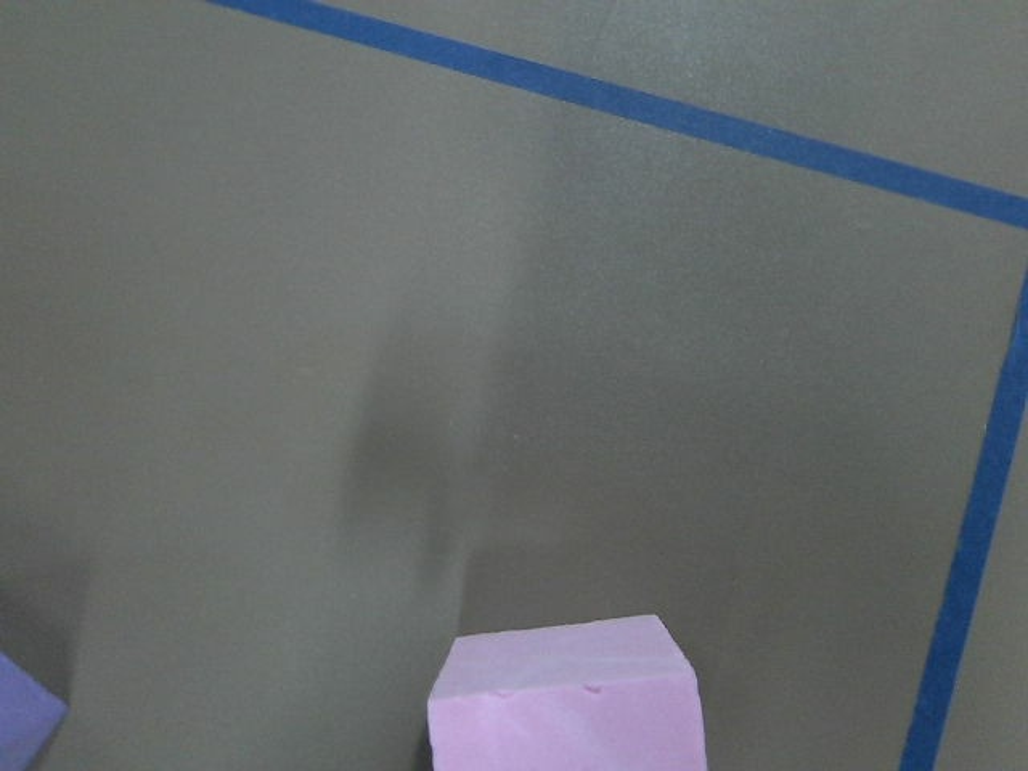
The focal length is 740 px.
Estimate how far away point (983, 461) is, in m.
0.232
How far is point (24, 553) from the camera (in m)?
0.237
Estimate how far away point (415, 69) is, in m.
0.248
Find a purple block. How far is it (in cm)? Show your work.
Location: (580, 697)
Opposite edges: (432, 693), (697, 693)
Span in the image = 697 - 432 = 265 px
Actual span ~ 6.2 cm
Distance from the camera = focal length * actual span / span in the image = 740 * 6.2 / 265 = 17.3 cm
